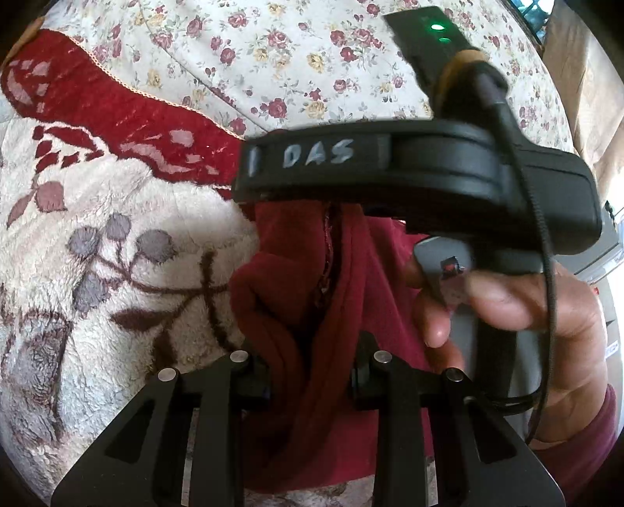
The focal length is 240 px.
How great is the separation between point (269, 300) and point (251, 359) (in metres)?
0.026

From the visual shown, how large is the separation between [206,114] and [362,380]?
0.309 m

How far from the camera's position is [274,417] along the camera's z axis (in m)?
0.084

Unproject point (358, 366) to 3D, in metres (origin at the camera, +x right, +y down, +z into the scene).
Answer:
(0.019, 0.042, 0.083)

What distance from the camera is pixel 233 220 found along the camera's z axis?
0.170 meters

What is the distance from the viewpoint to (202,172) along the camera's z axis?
186 millimetres

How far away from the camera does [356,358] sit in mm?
87

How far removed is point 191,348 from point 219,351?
15 millimetres

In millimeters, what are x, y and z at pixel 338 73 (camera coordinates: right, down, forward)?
(36, -225, 234)

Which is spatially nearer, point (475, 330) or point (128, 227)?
point (475, 330)

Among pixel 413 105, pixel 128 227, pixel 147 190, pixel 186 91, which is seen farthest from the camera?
pixel 413 105

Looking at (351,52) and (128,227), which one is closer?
(128,227)

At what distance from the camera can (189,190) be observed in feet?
0.540

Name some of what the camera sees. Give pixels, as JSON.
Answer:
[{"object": "dark red fleece garment", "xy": [312, 281]}]

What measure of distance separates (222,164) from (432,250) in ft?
0.651

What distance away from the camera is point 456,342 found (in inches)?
3.39

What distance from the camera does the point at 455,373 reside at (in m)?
0.069

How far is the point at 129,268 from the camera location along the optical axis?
110mm
